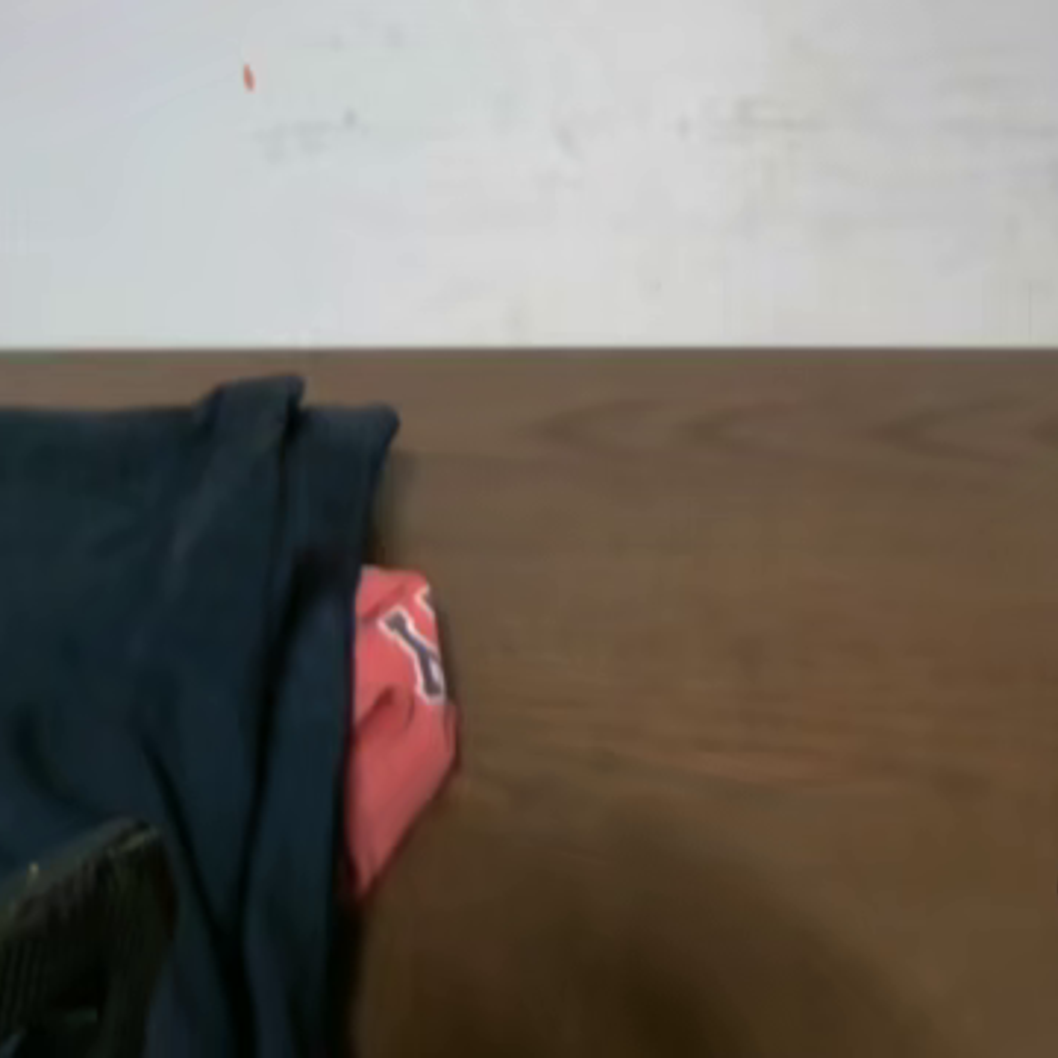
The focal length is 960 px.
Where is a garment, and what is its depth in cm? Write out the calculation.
Pixel: (401, 686)
Edges: (397, 843), (411, 573)
Span in pixels = √((411 − 397)² + (843 − 573)²) = 270 px
True span ≈ 10.5 cm
Distance from the camera = focal length × true span / span in pixels = 960 × 10.5 / 270 = 37.3 cm
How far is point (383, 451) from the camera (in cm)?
43.6
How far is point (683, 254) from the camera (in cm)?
58.7
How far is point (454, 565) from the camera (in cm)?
45.4
